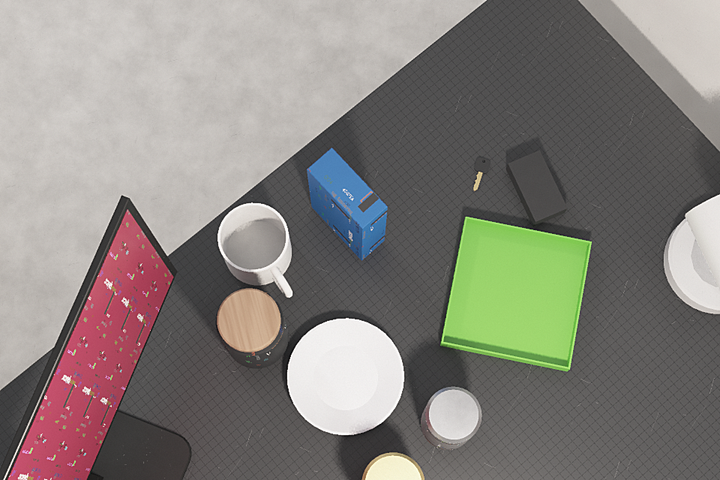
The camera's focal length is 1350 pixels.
Input: Can you tell how far the key at (481, 169) is from the camera, in m?
Output: 1.76 m.
Input: Please tell me the depth of point (480, 343) as seen from the camera. (in m)
Output: 1.71 m.
Input: Camera distance of the can at (451, 418), in m?
Output: 1.57 m.
Input: The tray at (516, 294) is less than 2.5 m from camera, true?
Output: Yep.
Input: Guess how far the mug at (256, 245) is from the lens. (in m)
Output: 1.74 m.
